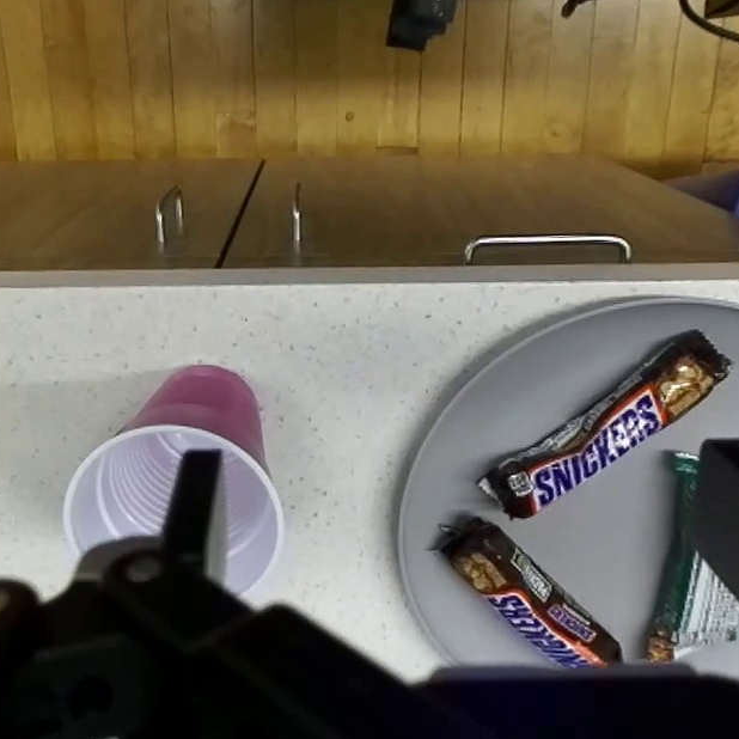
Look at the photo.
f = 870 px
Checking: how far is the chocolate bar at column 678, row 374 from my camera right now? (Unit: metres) About 0.432 m.
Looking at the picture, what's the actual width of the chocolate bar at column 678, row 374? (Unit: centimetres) About 2.9 cm.
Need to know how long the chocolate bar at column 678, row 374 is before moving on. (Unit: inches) About 5.2 in.
